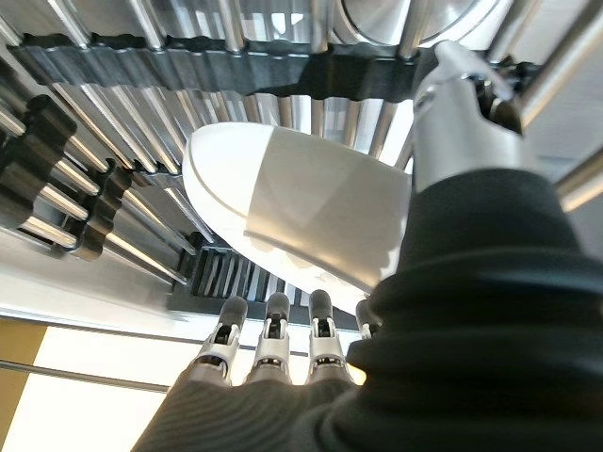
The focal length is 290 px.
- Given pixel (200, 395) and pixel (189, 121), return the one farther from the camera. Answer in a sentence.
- My answer is pixel (189, 121).
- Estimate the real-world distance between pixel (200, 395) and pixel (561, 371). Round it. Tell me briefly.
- 3 inches
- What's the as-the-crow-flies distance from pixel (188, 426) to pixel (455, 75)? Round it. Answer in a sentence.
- My estimate is 4 inches.
